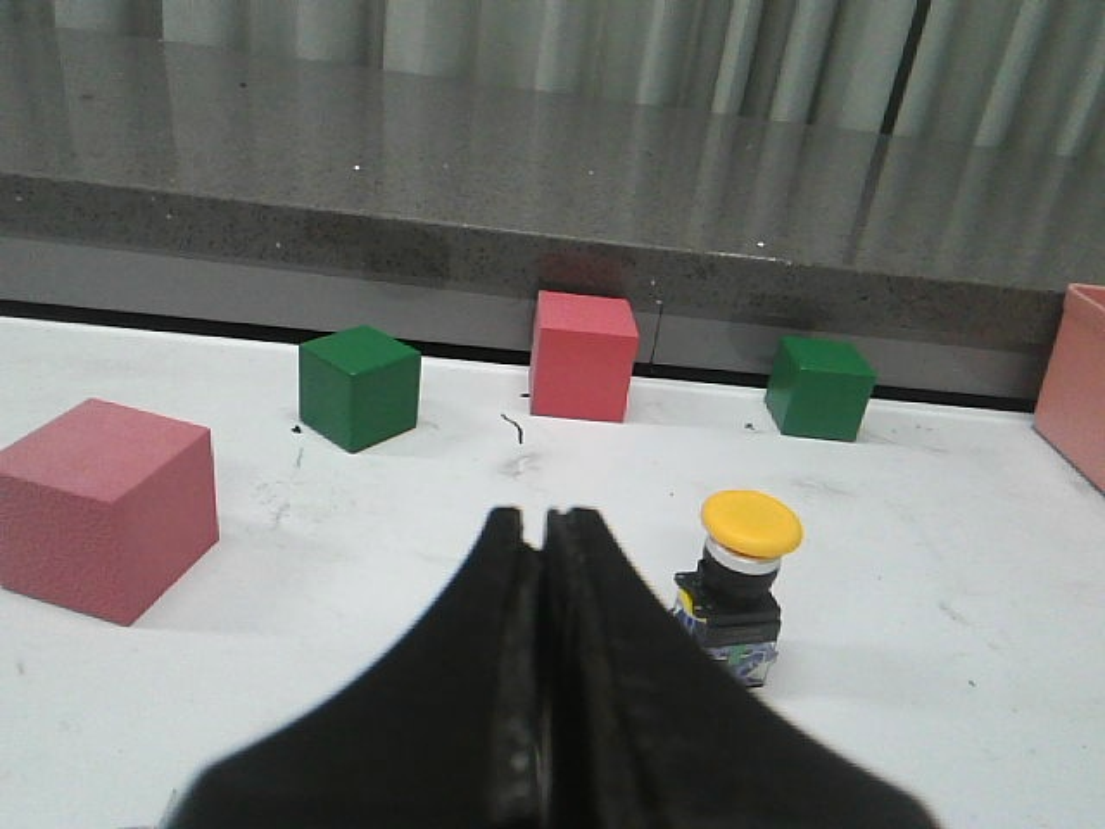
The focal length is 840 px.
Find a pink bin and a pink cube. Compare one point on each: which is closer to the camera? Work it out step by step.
Pink bin: at (1073, 396), depth: about 55.1 cm
Pink cube: at (106, 487), depth: about 31.7 cm
Compare the depths: 31.7 < 55.1
Answer: pink cube
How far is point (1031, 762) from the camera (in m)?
0.33
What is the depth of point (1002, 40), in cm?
110.5
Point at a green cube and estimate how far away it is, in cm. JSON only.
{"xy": [358, 375], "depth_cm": 44.7}
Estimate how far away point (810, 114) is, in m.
1.17
